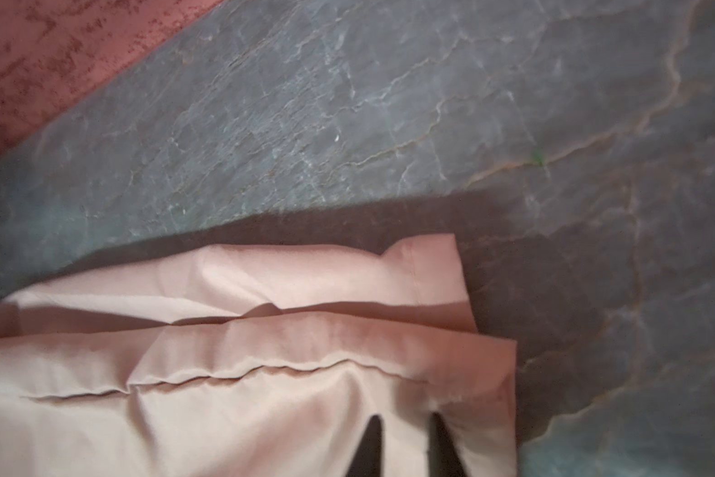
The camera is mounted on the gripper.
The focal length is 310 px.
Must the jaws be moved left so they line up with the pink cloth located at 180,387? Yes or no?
yes
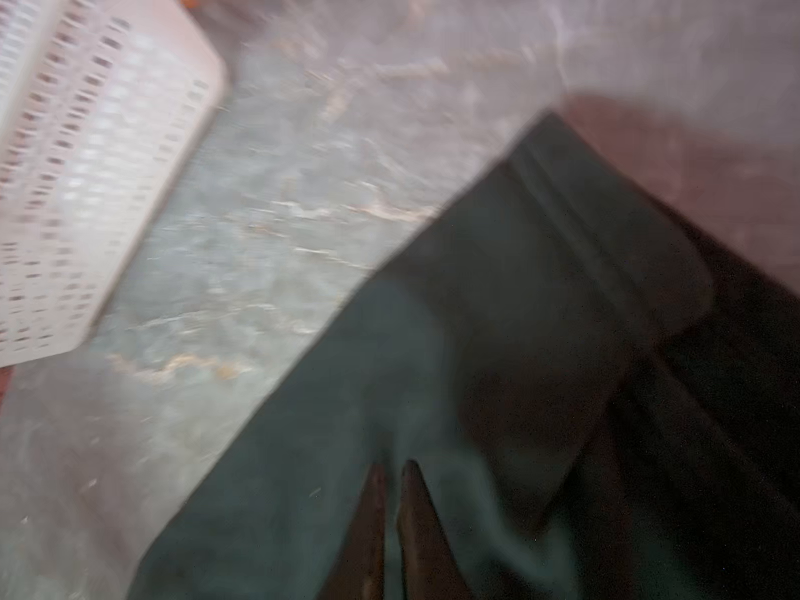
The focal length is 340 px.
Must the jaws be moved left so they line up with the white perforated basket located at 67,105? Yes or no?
yes
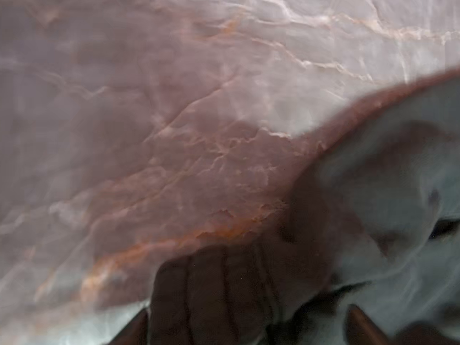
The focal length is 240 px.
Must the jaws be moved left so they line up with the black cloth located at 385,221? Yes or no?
no
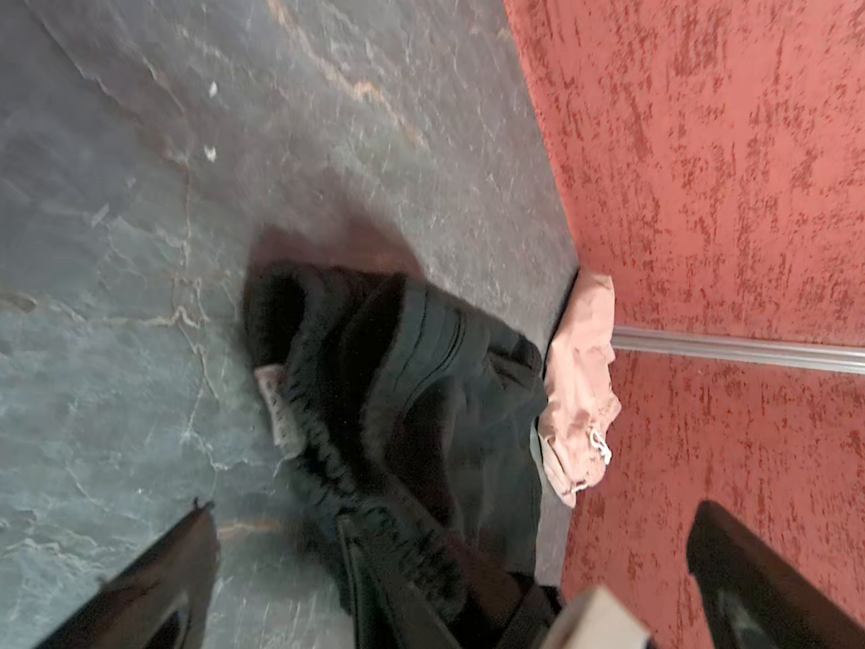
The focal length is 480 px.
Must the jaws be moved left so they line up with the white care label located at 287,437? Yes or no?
yes
